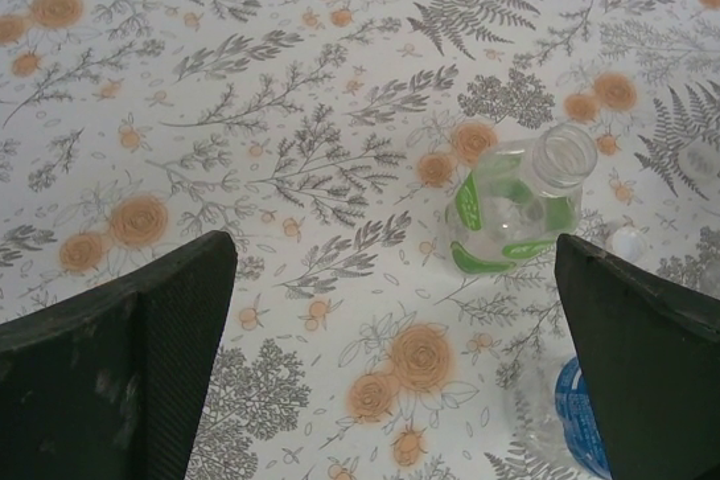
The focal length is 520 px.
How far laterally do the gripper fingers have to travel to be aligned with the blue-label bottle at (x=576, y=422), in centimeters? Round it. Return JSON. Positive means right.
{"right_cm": 10}

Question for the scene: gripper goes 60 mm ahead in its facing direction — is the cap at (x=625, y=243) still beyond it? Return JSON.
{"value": true}

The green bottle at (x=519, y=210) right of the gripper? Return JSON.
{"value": true}

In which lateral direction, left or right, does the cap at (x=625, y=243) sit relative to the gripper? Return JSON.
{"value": "right"}

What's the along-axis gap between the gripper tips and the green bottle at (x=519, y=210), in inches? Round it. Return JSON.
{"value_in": 3}

